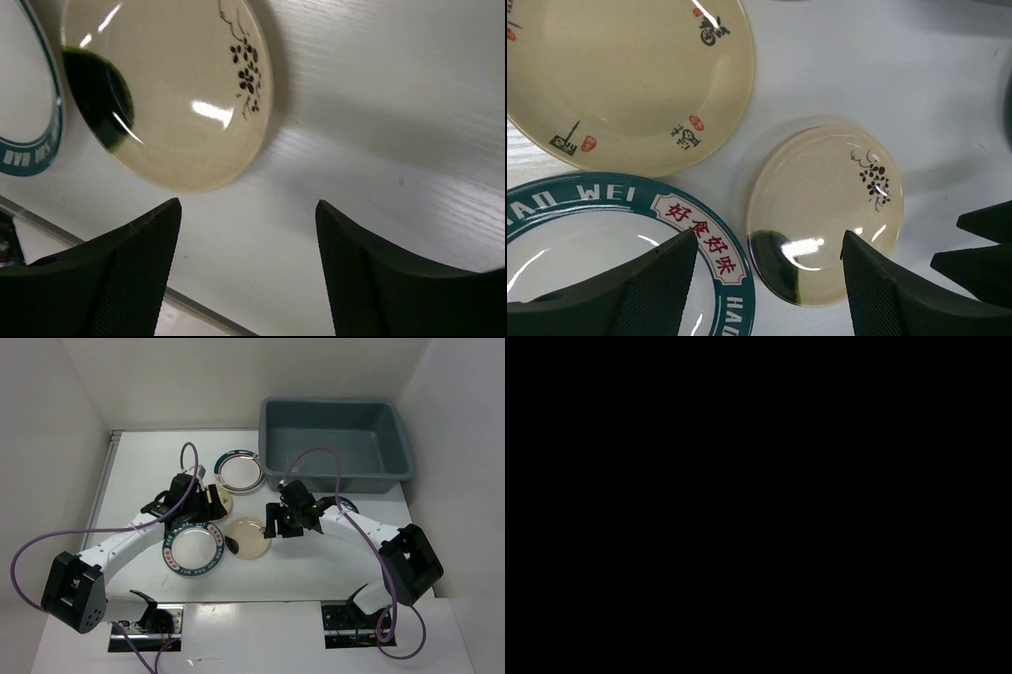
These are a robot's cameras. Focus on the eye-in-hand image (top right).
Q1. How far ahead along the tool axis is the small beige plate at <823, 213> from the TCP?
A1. 0.092 meters.

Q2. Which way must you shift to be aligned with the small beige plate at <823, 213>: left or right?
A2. Right.

